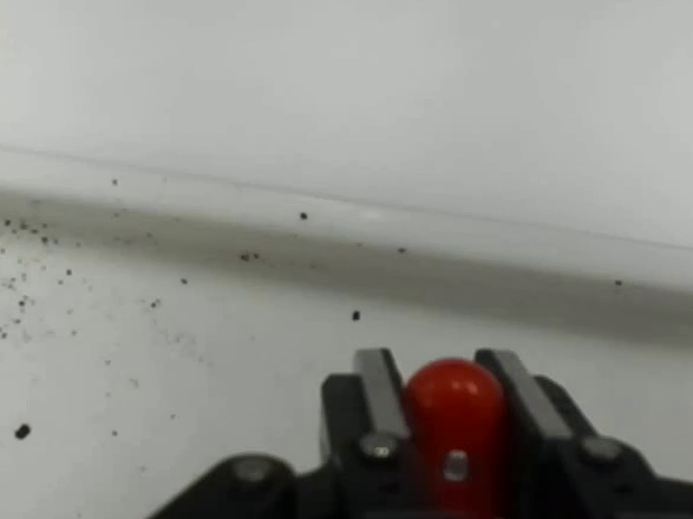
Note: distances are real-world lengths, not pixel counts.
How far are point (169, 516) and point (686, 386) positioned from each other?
0.180 m

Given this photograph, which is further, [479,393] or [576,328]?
[576,328]

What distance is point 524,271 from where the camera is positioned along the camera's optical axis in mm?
228

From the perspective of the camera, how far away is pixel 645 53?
26.7 cm

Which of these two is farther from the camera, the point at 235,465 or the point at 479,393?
the point at 479,393

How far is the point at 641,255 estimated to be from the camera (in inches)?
8.92

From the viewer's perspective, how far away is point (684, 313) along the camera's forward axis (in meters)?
0.239

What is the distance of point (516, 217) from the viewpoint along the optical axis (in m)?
0.258

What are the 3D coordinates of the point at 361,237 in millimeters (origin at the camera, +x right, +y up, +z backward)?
(4, 5, -224)

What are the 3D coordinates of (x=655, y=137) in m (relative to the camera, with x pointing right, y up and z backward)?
(0.089, 0.035, -0.263)

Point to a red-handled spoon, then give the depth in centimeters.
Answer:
(456,407), 15.1 centimeters

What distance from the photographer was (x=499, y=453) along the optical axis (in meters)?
0.153

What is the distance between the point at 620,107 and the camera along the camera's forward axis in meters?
0.264

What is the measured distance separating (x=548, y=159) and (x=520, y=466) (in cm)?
13.4

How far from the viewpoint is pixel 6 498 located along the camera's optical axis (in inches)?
9.19

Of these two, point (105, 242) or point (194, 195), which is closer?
point (194, 195)

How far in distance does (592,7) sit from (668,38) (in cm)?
2.4
